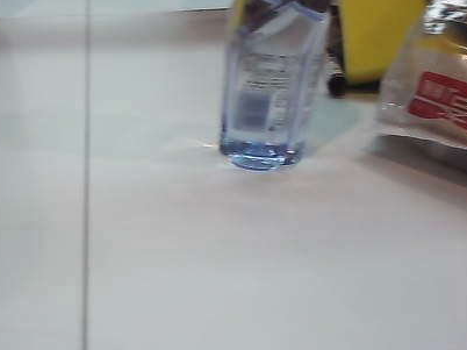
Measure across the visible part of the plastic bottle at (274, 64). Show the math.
True size ≈ 5.9 cm
Edge pixels: (227, 61), (321, 67)
Size in the image = √((321 - 227)² + (67 - 61)²) = 94 px
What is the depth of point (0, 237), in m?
0.32
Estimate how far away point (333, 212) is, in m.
0.33
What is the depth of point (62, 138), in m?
0.41
